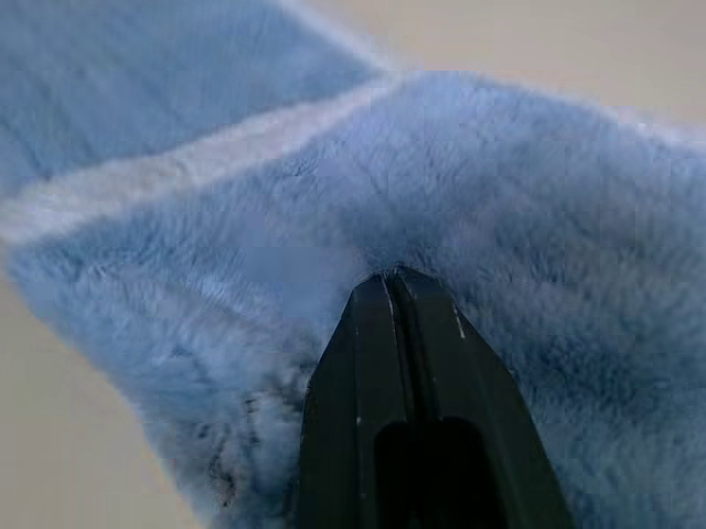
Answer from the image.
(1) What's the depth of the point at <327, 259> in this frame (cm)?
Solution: 9.7 cm
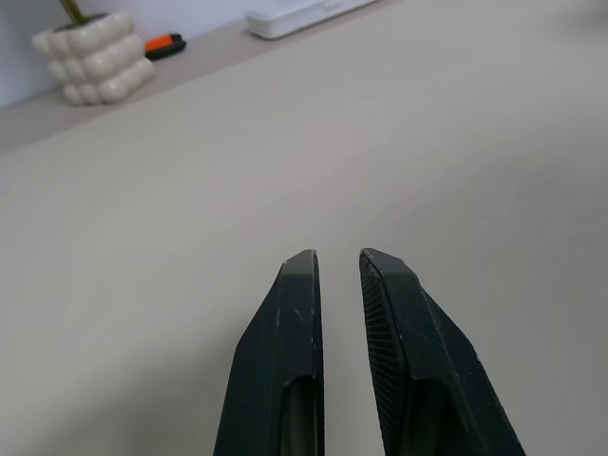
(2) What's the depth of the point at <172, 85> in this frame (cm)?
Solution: 42.5 cm
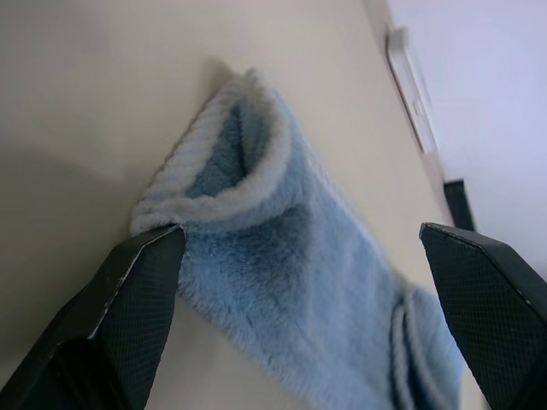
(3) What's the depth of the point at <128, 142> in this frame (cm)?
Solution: 8.9 cm
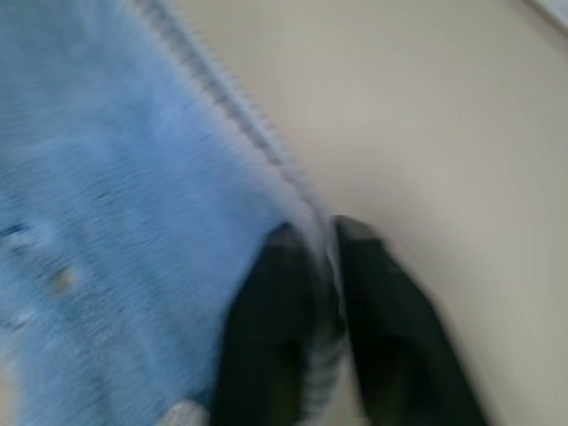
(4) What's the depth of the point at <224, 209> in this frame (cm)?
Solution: 10.0 cm
